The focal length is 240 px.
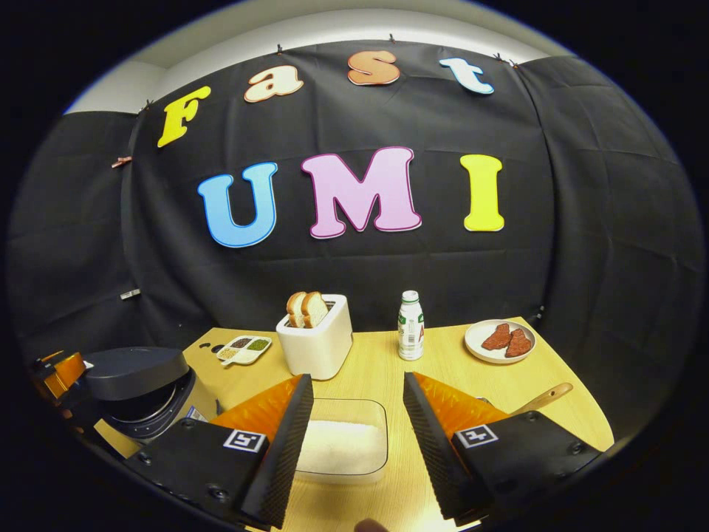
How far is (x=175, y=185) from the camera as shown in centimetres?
71.0

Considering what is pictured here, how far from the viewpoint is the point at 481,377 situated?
0.415 meters

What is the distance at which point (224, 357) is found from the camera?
0.566 metres

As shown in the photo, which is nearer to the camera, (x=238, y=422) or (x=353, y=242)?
(x=238, y=422)

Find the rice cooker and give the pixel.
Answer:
(139, 391)

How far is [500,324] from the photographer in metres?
0.594

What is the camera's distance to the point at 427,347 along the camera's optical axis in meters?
0.592

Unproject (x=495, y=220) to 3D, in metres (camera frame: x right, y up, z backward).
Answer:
(0.506, 0.190, -0.730)

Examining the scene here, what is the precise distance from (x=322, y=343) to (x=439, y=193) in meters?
0.634

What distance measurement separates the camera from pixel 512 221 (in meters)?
0.724

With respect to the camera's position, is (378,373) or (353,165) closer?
(378,373)

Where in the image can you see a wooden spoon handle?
(546, 397)

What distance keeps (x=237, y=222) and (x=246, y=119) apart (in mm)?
460

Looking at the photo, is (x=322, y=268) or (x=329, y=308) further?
(x=322, y=268)

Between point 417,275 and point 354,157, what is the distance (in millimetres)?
497

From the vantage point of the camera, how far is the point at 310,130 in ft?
2.192

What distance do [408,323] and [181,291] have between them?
0.904 m

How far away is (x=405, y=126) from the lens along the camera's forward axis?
2.205ft

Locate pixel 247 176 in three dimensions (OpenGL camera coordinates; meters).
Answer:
(-0.372, 0.353, -0.706)

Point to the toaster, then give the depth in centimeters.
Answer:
(316, 343), 46.5 centimeters
